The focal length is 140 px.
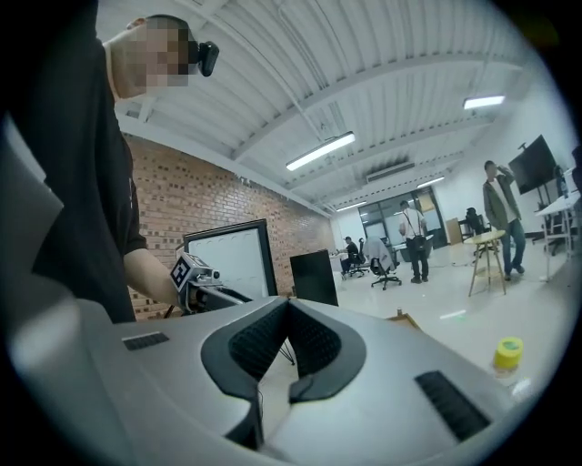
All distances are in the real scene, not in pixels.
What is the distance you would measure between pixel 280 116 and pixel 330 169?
1.76 meters

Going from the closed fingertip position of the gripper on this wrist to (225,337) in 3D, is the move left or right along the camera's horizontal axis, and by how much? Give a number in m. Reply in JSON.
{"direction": "left", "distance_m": 0.028}

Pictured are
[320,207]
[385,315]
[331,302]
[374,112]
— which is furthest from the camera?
[320,207]

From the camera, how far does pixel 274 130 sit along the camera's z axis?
1687 mm

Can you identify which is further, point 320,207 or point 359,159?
point 320,207

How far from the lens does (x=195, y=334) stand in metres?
0.05

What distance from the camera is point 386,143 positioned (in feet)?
7.51

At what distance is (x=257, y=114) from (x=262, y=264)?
200.8 cm

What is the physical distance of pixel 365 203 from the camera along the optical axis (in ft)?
13.90

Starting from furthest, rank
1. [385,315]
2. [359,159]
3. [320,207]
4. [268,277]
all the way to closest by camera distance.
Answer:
1. [320,207]
2. [359,159]
3. [385,315]
4. [268,277]

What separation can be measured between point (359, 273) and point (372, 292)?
5.675 feet

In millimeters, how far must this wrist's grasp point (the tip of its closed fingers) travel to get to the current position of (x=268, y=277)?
456

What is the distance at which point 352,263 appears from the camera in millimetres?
4022

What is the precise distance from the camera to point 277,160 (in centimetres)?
261.2

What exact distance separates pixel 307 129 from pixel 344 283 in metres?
3.57

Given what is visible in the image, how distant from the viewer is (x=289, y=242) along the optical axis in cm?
290.6

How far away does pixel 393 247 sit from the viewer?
13.104 feet

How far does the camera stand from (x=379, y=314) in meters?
1.49

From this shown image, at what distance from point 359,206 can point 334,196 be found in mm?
1050

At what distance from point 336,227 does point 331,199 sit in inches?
37.30

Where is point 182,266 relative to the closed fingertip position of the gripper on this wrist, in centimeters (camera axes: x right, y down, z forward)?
(-21.6, 2.7, 12.7)

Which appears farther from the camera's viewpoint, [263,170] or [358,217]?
[358,217]

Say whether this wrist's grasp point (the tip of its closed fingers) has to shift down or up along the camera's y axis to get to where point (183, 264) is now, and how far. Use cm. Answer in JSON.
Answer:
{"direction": "down", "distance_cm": 2.4}

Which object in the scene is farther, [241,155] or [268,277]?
[241,155]

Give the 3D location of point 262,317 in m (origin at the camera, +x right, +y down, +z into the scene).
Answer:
(-0.018, 0.057, 0.076)

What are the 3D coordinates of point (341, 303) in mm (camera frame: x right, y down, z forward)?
(904, 1353, 2162)

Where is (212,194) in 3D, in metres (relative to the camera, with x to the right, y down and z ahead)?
(-1.023, -0.431, 1.629)
